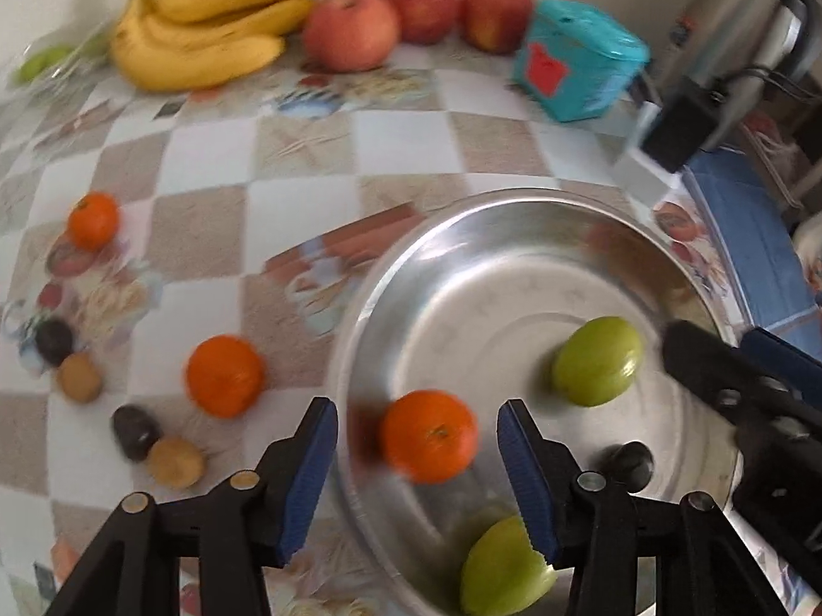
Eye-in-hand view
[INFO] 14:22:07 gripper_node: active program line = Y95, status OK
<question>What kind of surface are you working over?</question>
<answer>I'm working over a table with a patterned covering.</answer>
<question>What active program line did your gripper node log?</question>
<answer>The logged active program line is Y95.</answer>
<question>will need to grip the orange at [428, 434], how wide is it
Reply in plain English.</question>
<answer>Close to 3.9 centimeters.</answer>
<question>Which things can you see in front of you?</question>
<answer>I can see a metal bowl, bananas, apples, orange fruits, green fruits, small dark and brown round items, and a teal container.</answer>
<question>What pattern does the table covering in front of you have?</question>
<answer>Checkered, with printed pictures</answer>
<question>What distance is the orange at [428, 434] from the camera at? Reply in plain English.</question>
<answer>Roughly 14.0 centimeters.</answer>
